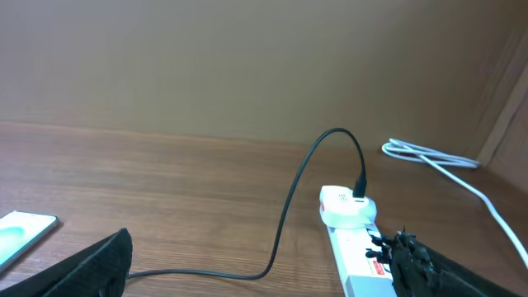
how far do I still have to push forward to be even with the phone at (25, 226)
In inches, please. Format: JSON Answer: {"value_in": 7.0}
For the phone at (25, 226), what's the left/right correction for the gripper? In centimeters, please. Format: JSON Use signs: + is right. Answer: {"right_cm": -28.7}
